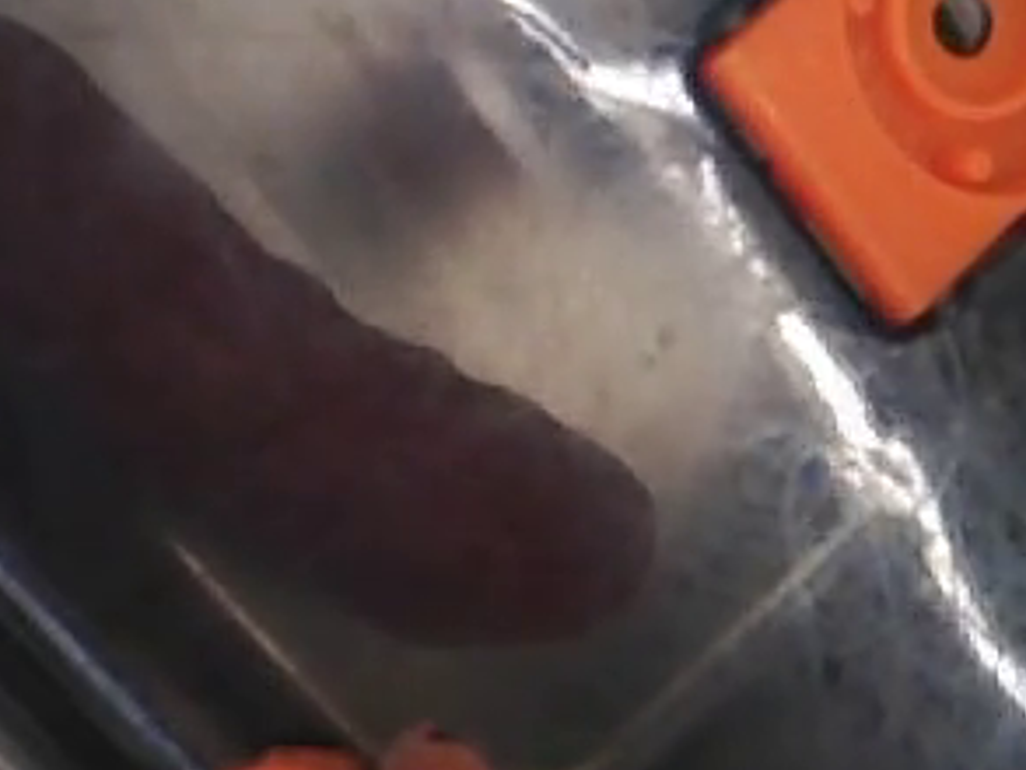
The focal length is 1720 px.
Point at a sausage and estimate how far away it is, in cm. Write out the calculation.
Location: (194, 337)
Opposite edges: (130, 473), (284, 265)
Span in the image = √((284 - 130)² + (473 - 265)²) = 259 px
Physical span ≈ 2.7 cm
Distance from the camera = focal length × physical span / span in the image = 1720 × 2.7 / 259 = 17.9 cm
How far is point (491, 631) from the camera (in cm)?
19.1
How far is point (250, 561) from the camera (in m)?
0.186
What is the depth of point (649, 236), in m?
0.187
